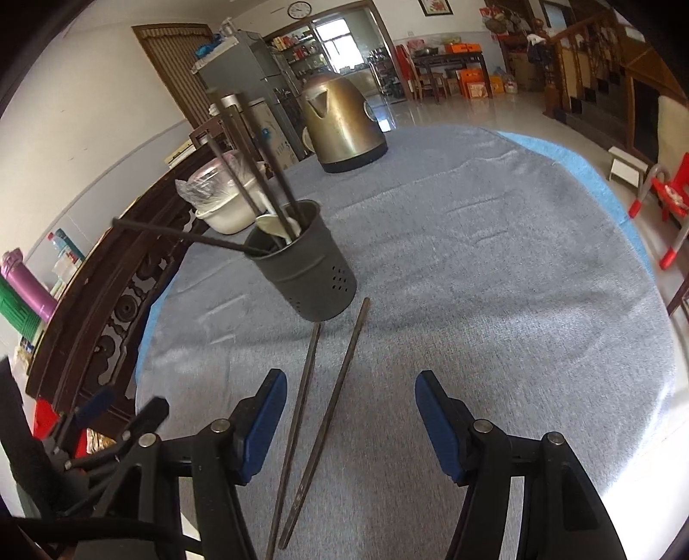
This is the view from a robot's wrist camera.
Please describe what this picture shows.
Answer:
A gripper with blue-padded fingers is positioned over a table covered in grey cloth, on which there are chopsticks, a dark utensil container and a metallic kettle, with a household interior in the background.
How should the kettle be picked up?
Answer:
Grasp its handle and keep it upright.
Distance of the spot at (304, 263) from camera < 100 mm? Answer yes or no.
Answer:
no
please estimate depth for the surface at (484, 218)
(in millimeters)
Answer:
276
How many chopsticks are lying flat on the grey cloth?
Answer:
Two chopsticks are lying on the cloth.
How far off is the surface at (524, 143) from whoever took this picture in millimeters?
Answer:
351
